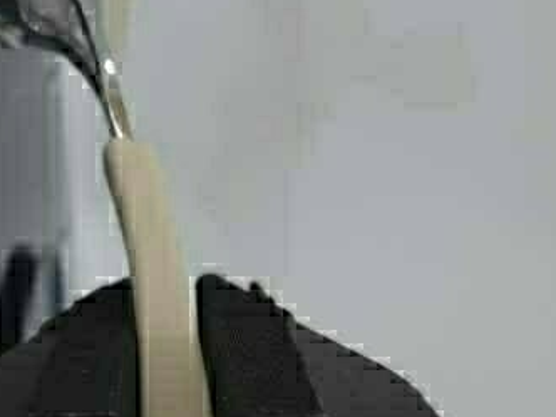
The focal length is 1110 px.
How far away from the viewer does the surface at (320, 144) sit, in inches? 36.4 inches
Camera distance of the surface at (297, 108), in inches? 35.9 inches
Kindly provide the distance between the surface at (287, 168) and the surface at (407, 285). Use inches. 5.9 inches
Next, the distance between the surface at (2, 319) and the surface at (17, 265). Use inches. 2.2 inches
what's the real distance the surface at (297, 108) to the surface at (320, 144)
Use inches. 1.5 inches
the depth at the surface at (407, 285), in inches? 38.4 inches
please estimate depth for the surface at (2, 319)
Use inches. 28.8 inches
